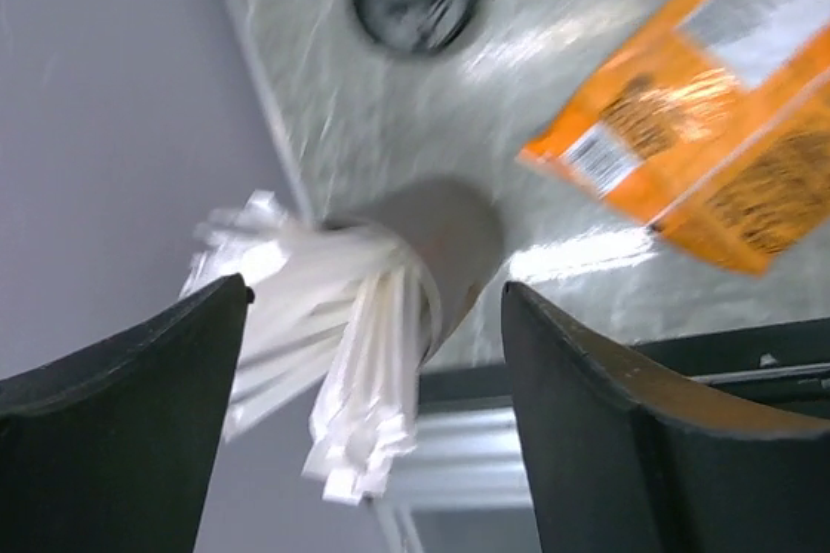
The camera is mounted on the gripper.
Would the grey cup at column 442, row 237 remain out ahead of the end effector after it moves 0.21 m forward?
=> no
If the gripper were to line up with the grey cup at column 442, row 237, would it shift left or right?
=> right
